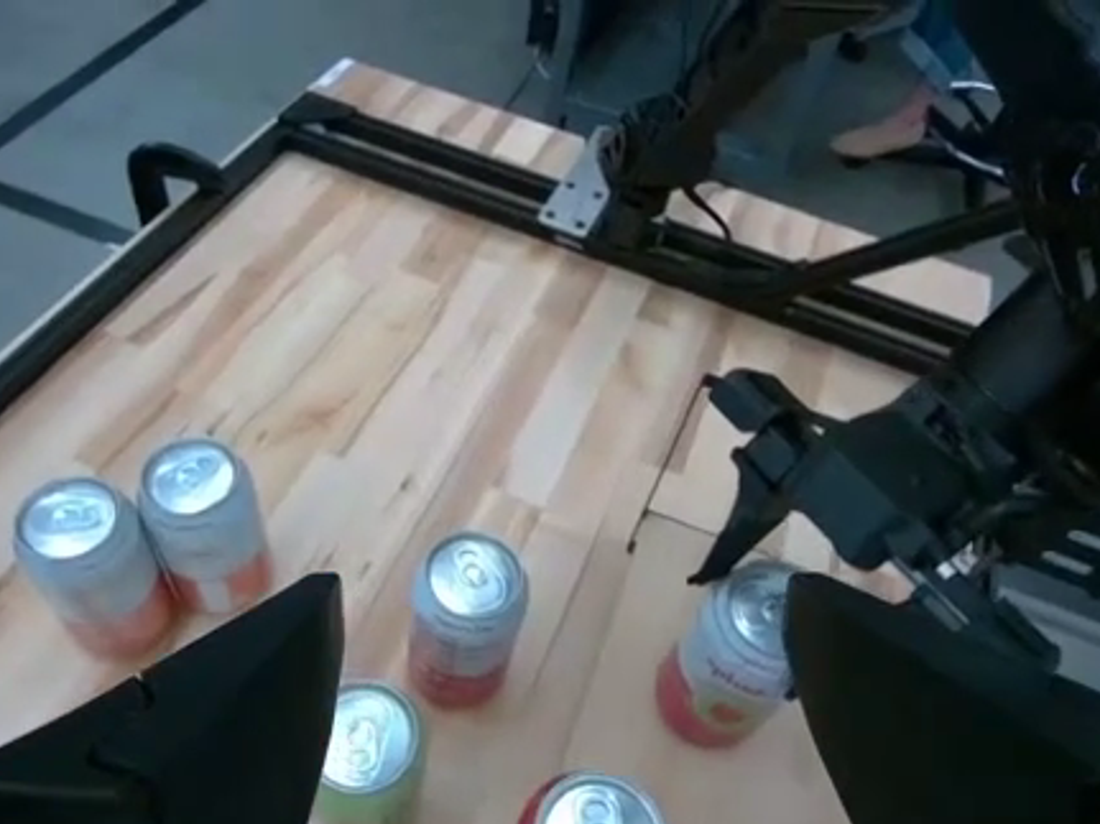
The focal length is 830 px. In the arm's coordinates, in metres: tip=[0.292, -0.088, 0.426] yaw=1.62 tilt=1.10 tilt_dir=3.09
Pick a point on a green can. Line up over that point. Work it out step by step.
Green can: at (366, 804)
Going straight down, the gripper lands: below the picture
Error right in the picture ≈ -0.012 m
Error up in the picture ≈ 0.083 m
Picture right, in the arm's axes = (cos(yaw), sin(yaw)) = (cos(1.62), sin(1.62)) = (-0.049, 0.999)
Picture up, in the arm's axes = (-sin(yaw), cos(yaw)) = (-0.999, -0.049)
Move = error right × picture right + error up × picture up = -0.012 × (-0.049, 0.999) + 0.083 × (-0.999, -0.049) = (-0.082, -0.016) m
New position = tip + move = (0.292, -0.088) + (-0.082, -0.016) = (0.210, -0.104) m
Length of the move = √((-0.082)² + (-0.016)²) = 0.084 m
Lined up to begin with (within 0.02 m)? 0.084 ≥ 0.02, so no
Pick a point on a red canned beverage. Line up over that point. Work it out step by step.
Red canned beverage: at (723, 684)
Going straight down, the gripper lands: below the picture
Error right in the picture ≈ 0.163 m
Error up in the picture ≈ 0.148 m
Picture right, in the arm's axes = (cos(yaw), sin(yaw)) = (cos(1.62), sin(1.62)) = (-0.049, 0.999)
Picture up, in the arm's axes = (-sin(yaw), cos(yaw)) = (-0.999, -0.049)
Move = error right × picture right + error up × picture up = 0.163 × (-0.049, 0.999) + 0.148 × (-0.999, -0.049) = (-0.156, 0.156) m
New position = tip + move = (0.292, -0.088) + (-0.156, 0.156) = (0.136, 0.068) m
Length of the move = √((-0.156)² + 0.156²) = 0.221 m
Lined up to begin with (within 0.02 m)? 0.221 ≥ 0.02, so no
